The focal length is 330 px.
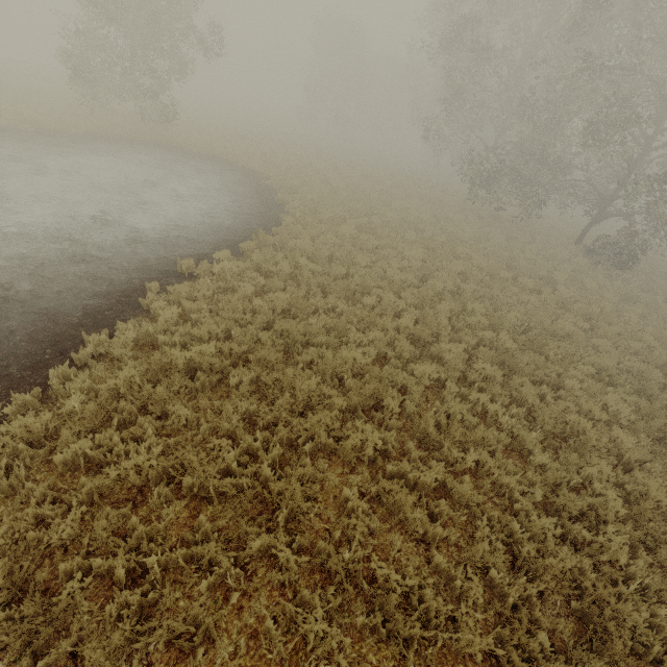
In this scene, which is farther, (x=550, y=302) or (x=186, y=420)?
(x=550, y=302)

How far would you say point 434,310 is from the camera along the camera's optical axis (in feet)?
31.8

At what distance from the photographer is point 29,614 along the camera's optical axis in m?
3.18

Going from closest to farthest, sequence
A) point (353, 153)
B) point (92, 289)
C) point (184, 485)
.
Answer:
point (184, 485), point (92, 289), point (353, 153)

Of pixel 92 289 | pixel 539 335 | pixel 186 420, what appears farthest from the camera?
pixel 539 335

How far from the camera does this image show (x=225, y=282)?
29.0ft

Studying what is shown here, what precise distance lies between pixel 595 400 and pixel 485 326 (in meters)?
3.27

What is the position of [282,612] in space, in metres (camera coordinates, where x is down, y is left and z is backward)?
(3.15, 0.57, -3.77)

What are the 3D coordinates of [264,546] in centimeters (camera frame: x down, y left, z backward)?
(261, 85, -409)

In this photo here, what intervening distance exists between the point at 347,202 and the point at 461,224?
6992 millimetres

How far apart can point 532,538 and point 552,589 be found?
91cm

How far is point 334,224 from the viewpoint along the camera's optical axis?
14.6 meters

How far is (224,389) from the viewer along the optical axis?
615cm

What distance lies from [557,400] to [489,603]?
5.57 metres

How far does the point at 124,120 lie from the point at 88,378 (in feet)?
80.4

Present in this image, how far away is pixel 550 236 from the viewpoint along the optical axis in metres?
22.7

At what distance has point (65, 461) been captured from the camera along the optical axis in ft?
14.5

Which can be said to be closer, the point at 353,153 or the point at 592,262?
the point at 592,262

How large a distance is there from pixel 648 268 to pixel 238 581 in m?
27.9

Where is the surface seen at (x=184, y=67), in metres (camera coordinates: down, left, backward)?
(-17.07, 9.52, -21.38)

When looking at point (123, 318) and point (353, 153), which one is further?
point (353, 153)

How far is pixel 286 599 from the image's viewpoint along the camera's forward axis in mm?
3869
